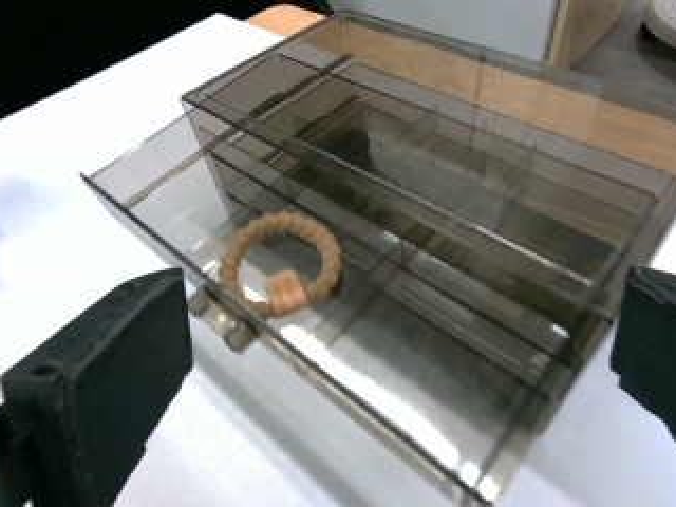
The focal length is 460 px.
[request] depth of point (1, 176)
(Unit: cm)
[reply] Its depth is about 40.7 centimeters.
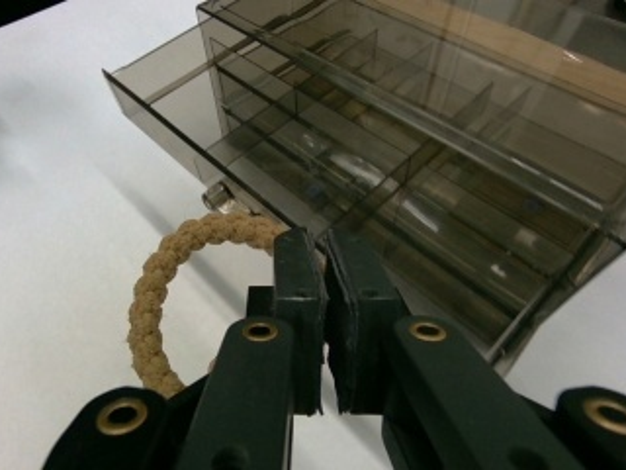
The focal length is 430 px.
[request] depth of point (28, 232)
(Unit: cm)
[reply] Its depth is about 27.1 centimeters.
